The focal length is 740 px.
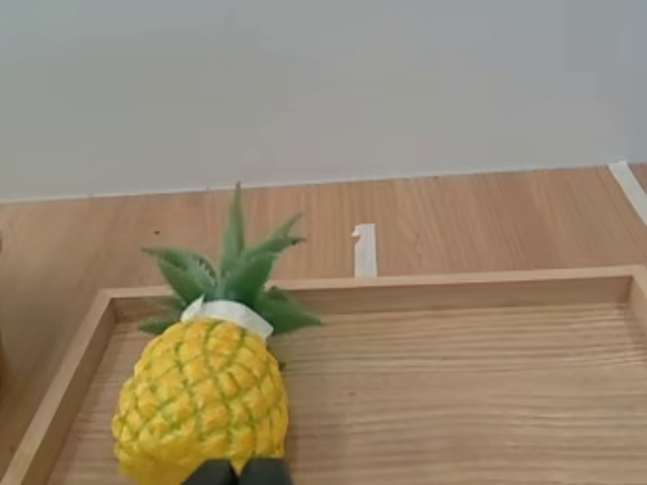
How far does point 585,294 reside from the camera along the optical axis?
342mm

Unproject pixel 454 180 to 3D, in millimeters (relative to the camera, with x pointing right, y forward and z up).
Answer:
(85, 483, 40)

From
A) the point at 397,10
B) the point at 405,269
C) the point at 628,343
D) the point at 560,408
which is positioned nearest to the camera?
the point at 560,408

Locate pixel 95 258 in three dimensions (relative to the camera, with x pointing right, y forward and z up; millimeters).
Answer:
(-136, 438, -10)

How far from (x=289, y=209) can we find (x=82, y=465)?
0.747 feet

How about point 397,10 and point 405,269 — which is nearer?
point 405,269

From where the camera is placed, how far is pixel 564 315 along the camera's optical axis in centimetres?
33.9

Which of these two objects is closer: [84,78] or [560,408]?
[560,408]

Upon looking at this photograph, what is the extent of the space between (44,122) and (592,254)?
0.347 meters

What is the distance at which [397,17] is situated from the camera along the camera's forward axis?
0.440 m

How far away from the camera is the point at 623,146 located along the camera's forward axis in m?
0.477

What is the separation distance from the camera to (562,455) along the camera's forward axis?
269 millimetres

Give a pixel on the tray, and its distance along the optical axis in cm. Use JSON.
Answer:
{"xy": [511, 423], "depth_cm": 28.5}

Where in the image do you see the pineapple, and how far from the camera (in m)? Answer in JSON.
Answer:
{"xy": [202, 391], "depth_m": 0.232}

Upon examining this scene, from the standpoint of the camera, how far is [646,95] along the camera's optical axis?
460 millimetres

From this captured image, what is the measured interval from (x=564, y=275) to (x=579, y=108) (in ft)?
0.549

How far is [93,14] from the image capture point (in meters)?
0.444

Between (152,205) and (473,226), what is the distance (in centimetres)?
21.0

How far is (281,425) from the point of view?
248mm
